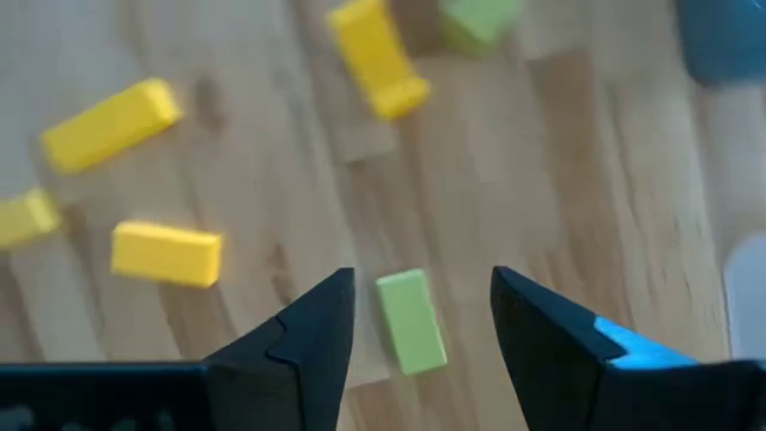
Determine whether the green bar seen at (411,320) is wider than 20 millimetres. True or false?
True.
From end to end, how long is the green bar seen at (411,320)? Use a full sentence.
The estimate for the length of the green bar seen at (411,320) is 65 millimetres.
